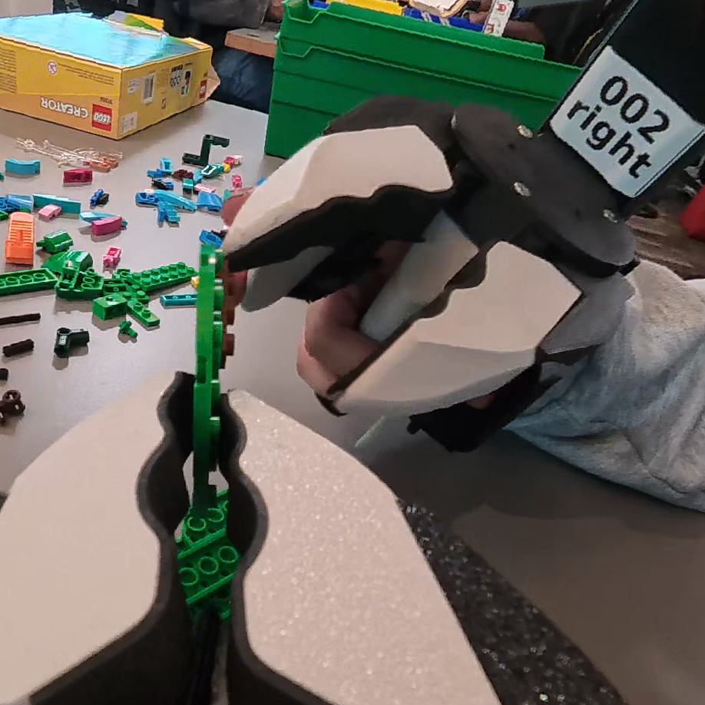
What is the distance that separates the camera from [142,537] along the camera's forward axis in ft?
0.258

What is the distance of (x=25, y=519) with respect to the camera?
0.255 ft

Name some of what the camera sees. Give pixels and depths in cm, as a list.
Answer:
- round green studded brick plate (209,341): 11.3 cm

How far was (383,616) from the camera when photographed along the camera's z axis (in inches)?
2.96

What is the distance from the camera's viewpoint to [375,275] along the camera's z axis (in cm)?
23.0

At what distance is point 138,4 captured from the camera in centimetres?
190.9

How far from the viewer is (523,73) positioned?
633 mm

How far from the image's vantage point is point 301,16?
0.666 m

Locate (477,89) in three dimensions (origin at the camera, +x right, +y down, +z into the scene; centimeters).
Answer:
(9.6, -22.7, 64.0)

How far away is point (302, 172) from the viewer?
0.162m
